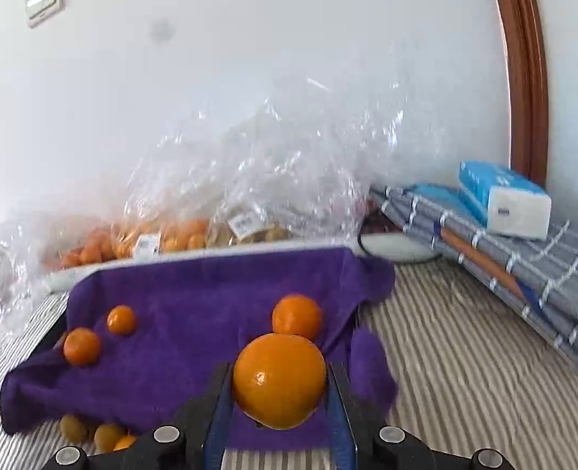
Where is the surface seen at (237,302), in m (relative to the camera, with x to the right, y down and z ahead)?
(-0.053, 0.068, 0.330)

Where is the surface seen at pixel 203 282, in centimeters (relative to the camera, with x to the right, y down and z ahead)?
(-9.7, 5.2, 36.6)

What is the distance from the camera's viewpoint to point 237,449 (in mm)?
186

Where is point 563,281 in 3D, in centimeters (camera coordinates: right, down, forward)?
(27.2, 3.2, 24.2)

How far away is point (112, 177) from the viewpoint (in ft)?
1.699

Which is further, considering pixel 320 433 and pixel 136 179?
pixel 136 179

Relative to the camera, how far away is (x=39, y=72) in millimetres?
429

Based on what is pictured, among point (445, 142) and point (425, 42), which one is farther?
point (445, 142)

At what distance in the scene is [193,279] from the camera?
36.8 centimetres

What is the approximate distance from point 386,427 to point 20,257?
55.8 cm

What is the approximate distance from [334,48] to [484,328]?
426 millimetres

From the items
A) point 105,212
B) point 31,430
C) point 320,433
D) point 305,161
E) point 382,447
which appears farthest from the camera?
point 105,212

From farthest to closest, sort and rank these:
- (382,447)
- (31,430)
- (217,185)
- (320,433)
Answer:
1. (217,185)
2. (31,430)
3. (320,433)
4. (382,447)

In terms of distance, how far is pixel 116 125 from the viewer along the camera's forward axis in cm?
48.5

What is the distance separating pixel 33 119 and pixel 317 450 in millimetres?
689

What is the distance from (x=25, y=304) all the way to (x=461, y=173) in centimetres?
68.8

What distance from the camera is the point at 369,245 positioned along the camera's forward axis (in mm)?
366

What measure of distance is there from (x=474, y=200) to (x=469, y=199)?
0.022 meters

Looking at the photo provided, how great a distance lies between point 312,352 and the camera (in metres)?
0.107

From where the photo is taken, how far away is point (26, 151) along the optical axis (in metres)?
0.490

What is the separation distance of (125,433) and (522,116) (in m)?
0.686

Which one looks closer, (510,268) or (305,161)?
(510,268)

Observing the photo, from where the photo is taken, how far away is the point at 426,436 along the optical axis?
0.177 m
